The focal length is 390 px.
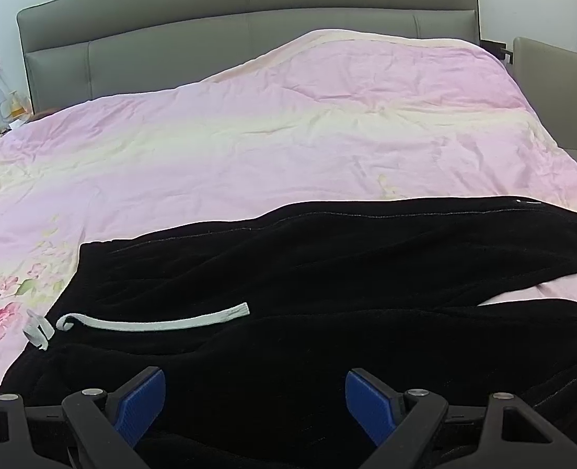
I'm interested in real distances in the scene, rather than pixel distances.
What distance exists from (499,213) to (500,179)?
0.142 metres

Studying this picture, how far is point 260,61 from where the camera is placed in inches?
48.93

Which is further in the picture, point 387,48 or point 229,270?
point 387,48

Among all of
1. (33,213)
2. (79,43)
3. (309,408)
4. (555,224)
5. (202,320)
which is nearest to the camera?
(309,408)

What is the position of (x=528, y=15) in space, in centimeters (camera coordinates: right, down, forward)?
(113.4, -105.2, 133.5)

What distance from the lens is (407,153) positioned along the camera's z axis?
0.746 meters

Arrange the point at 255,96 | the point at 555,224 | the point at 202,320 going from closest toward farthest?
the point at 202,320
the point at 555,224
the point at 255,96

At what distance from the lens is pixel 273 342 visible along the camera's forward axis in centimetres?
34.8

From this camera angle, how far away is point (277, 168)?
0.707m

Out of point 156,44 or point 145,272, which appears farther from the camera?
point 156,44

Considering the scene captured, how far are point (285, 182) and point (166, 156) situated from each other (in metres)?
0.286

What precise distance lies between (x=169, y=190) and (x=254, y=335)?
1.313ft

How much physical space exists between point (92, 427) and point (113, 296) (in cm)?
39.1

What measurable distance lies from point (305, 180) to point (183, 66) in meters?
0.912

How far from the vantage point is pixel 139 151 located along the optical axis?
0.813m

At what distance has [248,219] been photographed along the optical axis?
57.4 centimetres

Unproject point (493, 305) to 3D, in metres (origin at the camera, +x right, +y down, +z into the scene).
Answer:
(0.247, 0.077, 0.408)

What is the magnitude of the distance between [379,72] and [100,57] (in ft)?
3.365

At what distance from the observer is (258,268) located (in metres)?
0.465

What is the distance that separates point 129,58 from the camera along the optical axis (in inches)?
49.89

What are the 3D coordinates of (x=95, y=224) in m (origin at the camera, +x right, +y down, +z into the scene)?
(-0.319, -0.024, 0.583)

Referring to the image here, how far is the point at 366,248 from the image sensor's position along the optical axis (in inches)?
19.39

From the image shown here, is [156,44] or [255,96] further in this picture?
[156,44]
